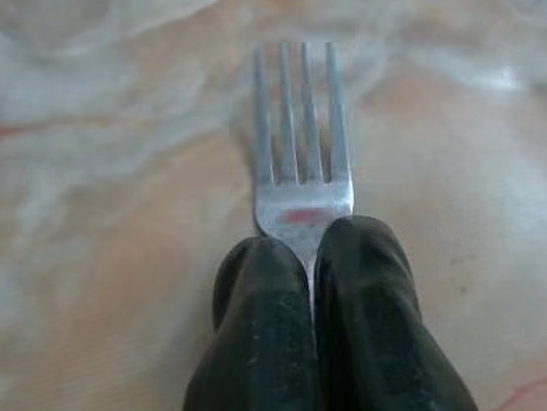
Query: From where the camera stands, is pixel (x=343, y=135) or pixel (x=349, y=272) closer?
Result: pixel (x=349, y=272)
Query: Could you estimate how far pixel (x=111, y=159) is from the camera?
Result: around 13.9cm
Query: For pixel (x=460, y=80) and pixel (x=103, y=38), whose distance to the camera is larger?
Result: pixel (x=103, y=38)
